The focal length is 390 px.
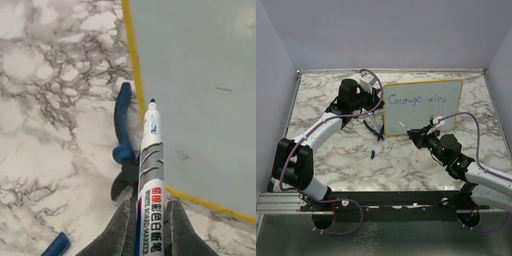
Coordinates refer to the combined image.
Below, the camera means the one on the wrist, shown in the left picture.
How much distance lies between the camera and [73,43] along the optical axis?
540mm

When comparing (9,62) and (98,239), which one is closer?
(98,239)

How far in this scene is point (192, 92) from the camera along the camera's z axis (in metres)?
0.254

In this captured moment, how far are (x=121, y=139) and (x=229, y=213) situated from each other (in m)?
0.132

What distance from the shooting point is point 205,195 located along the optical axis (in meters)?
0.295

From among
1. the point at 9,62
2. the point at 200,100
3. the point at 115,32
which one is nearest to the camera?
the point at 200,100

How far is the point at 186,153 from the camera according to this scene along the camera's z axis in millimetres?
284

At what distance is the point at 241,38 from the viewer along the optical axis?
0.214 metres

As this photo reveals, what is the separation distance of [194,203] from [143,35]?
0.151 m

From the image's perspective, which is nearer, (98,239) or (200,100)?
(98,239)

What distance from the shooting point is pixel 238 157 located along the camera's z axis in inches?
10.06

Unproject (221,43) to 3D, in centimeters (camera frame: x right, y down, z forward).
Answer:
(5.4, -4.9, 22.3)

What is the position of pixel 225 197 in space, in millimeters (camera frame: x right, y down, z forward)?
(73, 52, 283)

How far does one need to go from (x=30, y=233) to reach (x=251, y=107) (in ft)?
0.819

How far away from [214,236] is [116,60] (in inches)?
10.32

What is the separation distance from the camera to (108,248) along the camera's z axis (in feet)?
0.320

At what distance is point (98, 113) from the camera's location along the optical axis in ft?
1.443
